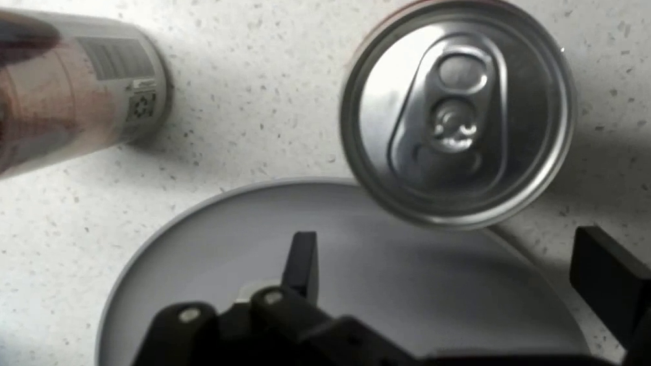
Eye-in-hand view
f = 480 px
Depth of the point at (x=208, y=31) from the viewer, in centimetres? 22.4 cm
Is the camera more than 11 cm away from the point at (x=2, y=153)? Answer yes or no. Yes
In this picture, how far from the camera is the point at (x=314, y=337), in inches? 3.7 in
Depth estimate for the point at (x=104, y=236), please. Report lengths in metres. 0.264 m
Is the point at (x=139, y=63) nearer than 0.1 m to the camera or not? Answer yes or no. No
